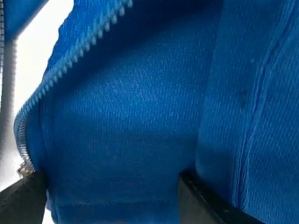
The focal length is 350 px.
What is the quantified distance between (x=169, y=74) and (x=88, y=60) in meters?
0.029

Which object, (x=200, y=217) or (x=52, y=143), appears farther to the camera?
(x=52, y=143)

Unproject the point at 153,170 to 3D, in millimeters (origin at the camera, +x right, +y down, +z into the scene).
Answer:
(1, 23, 137)

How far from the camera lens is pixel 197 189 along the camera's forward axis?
4.72 inches

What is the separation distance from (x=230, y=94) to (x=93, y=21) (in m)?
0.050

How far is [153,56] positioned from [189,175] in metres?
0.051

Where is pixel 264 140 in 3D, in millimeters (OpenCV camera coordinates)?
(38, 10, 116)

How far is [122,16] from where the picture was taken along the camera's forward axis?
4.37 inches

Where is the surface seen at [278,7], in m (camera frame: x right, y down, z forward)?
(0.037, -0.030, 0.105)

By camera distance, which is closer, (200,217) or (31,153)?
(200,217)

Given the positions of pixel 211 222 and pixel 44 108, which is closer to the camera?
pixel 211 222

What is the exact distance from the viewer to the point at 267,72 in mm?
109

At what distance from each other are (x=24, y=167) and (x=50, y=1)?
69 mm

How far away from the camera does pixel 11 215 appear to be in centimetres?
10.0

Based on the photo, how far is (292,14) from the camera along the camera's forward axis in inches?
4.04

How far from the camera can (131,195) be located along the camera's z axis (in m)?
0.145

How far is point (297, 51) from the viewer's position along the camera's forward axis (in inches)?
4.23

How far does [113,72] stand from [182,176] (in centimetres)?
5.0

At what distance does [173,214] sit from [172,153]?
3.2cm

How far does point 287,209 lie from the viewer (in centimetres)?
12.5

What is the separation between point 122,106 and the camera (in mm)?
125
